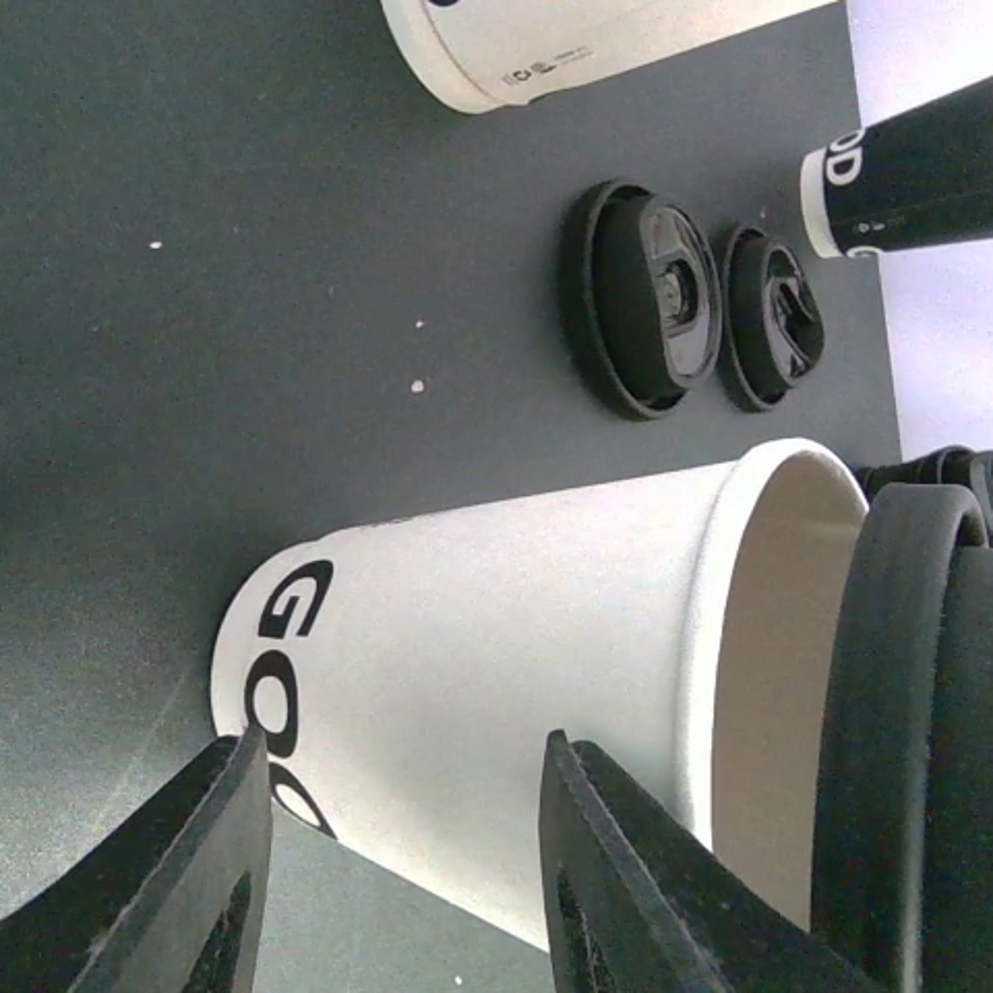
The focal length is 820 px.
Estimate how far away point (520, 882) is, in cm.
10.9
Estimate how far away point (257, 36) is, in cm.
18.6
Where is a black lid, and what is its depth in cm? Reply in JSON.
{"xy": [774, 321], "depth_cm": 36.1}
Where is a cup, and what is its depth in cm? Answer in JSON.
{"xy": [963, 166], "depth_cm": 39.6}
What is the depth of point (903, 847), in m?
0.077
